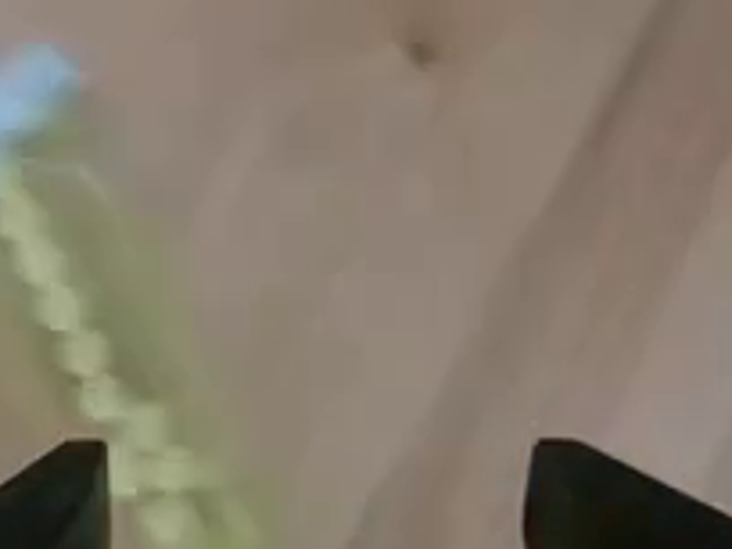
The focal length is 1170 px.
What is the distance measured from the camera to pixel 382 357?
0.590 feet

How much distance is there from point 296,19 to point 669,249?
75mm

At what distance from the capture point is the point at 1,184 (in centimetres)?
15.6

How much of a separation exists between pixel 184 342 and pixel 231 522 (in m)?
0.03

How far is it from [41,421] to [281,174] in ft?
0.17

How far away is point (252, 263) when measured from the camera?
6.81 inches

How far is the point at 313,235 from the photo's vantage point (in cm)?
17.8

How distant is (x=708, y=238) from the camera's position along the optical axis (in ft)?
0.69

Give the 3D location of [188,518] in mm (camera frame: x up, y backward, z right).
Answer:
(-35, -163, -26)

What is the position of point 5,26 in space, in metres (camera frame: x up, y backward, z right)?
(0.036, -0.163, -0.052)

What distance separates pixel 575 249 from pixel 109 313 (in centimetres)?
7.9

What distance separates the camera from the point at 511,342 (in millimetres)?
190

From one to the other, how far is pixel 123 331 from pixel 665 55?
10.9cm

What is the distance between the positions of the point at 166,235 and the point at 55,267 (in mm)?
18

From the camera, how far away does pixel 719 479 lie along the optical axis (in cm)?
20.3

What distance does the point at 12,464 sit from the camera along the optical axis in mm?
154

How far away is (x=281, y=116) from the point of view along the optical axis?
17.9cm

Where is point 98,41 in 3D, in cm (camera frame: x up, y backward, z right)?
(3.4, -16.8, -4.0)
